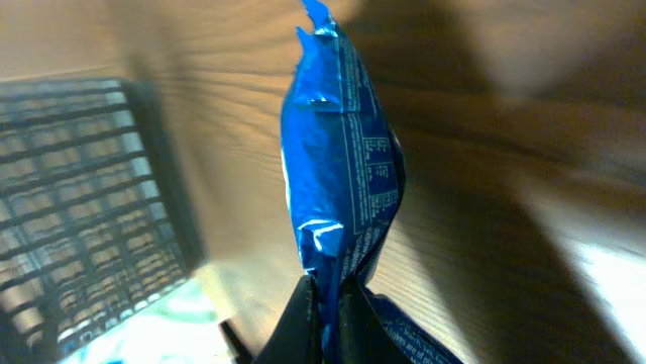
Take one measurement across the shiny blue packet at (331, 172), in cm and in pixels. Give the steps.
True span ~ 3.0 cm
Edge pixels: (285, 177), (403, 166)
Span in the image = sqrt((403 - 285)**2 + (177 - 166)**2) = 119 px
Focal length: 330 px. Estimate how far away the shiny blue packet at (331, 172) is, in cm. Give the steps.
Distance = focal length * true span / span in the image = 330 * 3.0 / 119 = 8.3 cm
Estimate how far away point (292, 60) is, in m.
0.15
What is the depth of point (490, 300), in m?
0.11
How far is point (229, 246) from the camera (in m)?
0.39
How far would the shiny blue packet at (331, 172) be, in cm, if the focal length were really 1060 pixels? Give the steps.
Distance = focal length * true span / span in the image = 1060 * 3.0 / 119 = 26.7 cm
